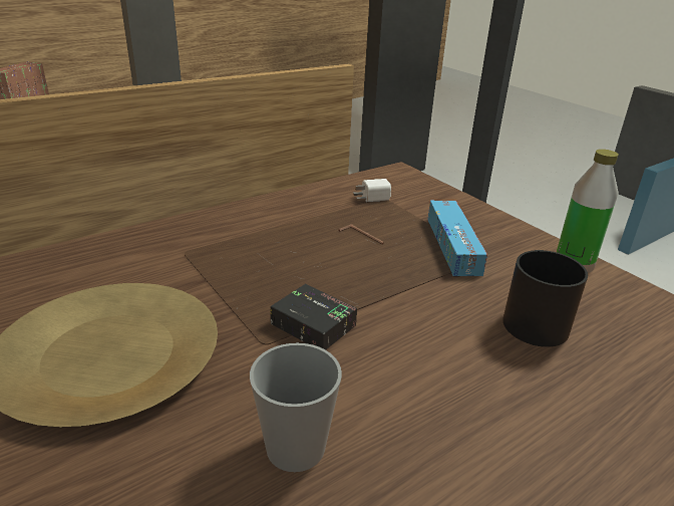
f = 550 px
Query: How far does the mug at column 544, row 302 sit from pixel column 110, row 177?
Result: 32 inches
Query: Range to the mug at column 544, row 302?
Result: 26 inches
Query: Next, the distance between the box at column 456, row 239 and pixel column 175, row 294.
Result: 16 inches
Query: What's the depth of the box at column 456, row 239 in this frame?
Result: 33 inches
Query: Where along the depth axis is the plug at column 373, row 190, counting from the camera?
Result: 40 inches
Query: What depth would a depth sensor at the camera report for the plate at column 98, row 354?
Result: 25 inches
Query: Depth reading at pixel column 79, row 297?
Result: 28 inches
